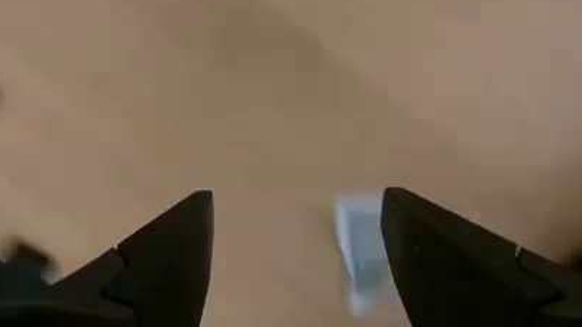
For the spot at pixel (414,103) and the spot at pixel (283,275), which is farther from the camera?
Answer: spot at pixel (283,275)
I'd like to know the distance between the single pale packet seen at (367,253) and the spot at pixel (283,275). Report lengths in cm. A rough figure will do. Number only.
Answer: 4
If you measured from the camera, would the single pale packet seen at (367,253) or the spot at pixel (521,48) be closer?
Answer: spot at pixel (521,48)
